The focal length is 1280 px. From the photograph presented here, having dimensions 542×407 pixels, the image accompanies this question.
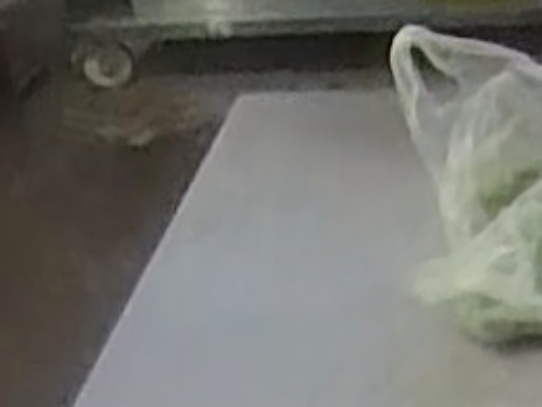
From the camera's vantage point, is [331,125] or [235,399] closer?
[235,399]

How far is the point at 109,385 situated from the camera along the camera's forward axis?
0.928m

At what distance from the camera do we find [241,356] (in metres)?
0.944

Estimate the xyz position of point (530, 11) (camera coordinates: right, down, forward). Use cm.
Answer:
(54.7, -40.4, 266.2)

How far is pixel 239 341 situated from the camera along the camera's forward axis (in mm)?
954

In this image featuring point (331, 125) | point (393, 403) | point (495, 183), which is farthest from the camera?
point (331, 125)

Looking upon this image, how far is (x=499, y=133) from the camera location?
1.022m

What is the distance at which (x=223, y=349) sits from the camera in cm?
94.9

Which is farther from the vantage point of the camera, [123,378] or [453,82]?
[453,82]

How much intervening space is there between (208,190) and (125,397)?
0.731 ft

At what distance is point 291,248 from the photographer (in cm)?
100.9

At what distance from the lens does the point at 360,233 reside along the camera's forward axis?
1007 millimetres

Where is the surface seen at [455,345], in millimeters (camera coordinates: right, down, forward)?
(135, 103, 935)

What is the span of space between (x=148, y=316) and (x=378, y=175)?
217 millimetres

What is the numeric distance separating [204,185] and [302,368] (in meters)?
0.219

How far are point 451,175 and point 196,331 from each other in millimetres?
248

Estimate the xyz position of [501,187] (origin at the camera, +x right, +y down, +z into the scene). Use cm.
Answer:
(19.0, -1.3, 105.0)

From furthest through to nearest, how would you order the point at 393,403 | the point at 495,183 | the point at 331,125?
the point at 331,125
the point at 495,183
the point at 393,403

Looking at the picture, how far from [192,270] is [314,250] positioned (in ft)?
0.318

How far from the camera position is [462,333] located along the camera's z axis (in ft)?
3.088

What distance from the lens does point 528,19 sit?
266.2cm

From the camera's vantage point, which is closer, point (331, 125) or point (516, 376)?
point (516, 376)

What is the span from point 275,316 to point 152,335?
0.092 metres
